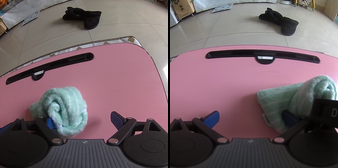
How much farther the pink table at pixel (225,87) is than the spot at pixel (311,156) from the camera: 14cm.
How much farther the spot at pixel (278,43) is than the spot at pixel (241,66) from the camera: 40cm.
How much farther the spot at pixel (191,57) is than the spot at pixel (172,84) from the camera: 3cm.
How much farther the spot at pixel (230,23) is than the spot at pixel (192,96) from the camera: 56cm.
